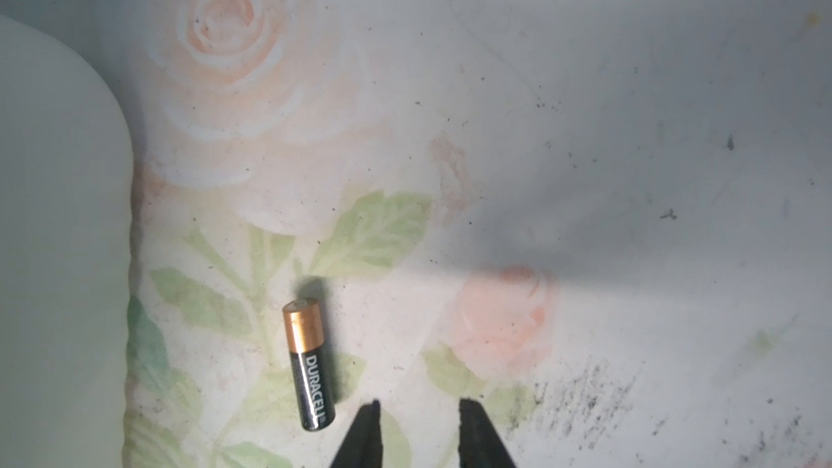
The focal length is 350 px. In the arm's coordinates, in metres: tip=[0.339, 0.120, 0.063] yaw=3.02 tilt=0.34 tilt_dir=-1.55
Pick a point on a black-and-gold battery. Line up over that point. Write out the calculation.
Black-and-gold battery: at (310, 364)
Spot straight below the gripper: (416, 328)
Error right in the picture: about -0.041 m
Error up in the picture: about -0.009 m
Picture right, in the arm's axes = (cos(yaw), sin(yaw)) = (cos(3.02), sin(3.02)) = (-0.993, 0.121)
Picture up, in the arm's axes = (-sin(yaw), cos(yaw)) = (-0.121, -0.993)
Move = error right * picture right + error up * picture up = -0.041 * (-0.993, 0.121) + (-0.009) * (-0.121, -0.993) = (0.042, 0.004) m
Target = tip + move = (0.339, 0.120) + (0.042, 0.004) = (0.381, 0.124) m
Distance to move = sqrt(0.042^2 + 0.004^2) = 0.042 m
Lined up before moving (within 0.02 m)? 0.042 >= 0.02, so no
